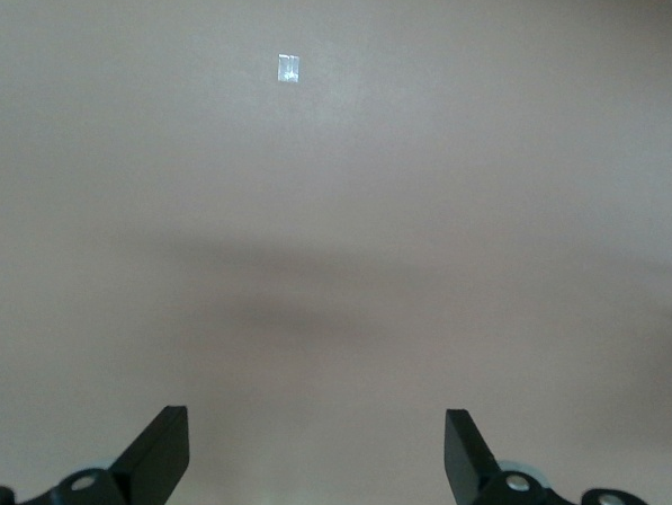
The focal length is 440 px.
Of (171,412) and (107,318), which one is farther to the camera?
(107,318)

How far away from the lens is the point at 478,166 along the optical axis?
534mm

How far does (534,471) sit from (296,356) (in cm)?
40.5

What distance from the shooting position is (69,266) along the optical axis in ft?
1.79

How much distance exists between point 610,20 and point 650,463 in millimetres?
632

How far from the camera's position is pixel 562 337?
0.59 m

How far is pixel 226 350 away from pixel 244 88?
33.1cm

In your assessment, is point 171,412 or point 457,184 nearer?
point 171,412

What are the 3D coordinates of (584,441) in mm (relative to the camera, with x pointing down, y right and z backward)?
(280, 370, -635)

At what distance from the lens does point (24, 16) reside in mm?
473

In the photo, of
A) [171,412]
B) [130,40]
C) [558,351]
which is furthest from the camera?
[558,351]

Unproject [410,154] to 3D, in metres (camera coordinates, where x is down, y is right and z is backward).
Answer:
(-0.118, 0.090, -0.528)

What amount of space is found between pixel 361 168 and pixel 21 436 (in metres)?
0.59

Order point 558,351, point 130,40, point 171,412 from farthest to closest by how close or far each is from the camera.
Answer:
1. point 558,351
2. point 130,40
3. point 171,412

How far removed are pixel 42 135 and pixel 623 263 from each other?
74.1 centimetres

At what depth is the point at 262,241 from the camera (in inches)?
21.73

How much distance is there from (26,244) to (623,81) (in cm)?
75.2

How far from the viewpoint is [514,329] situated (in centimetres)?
58.8

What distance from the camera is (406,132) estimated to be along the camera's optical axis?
52.0cm

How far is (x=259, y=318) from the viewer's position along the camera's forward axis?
1.887ft

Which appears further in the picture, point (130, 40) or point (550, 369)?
point (550, 369)

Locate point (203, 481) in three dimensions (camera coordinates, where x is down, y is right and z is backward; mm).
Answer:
(337, -195, -642)

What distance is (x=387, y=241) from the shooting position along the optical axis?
55.6cm
